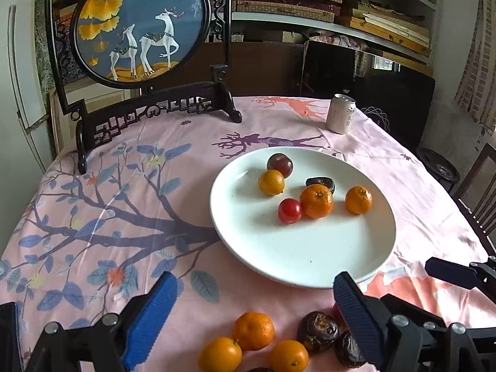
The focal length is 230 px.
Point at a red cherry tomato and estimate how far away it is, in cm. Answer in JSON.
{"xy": [289, 210], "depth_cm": 28.3}
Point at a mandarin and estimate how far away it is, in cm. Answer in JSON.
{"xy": [316, 201], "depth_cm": 28.6}
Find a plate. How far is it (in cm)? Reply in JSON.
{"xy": [310, 266], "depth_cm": 25.2}
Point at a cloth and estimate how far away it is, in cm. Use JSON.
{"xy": [69, 206], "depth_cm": 30.3}
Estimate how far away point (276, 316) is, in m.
0.217
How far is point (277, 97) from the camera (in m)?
0.663
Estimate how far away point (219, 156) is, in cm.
39.8
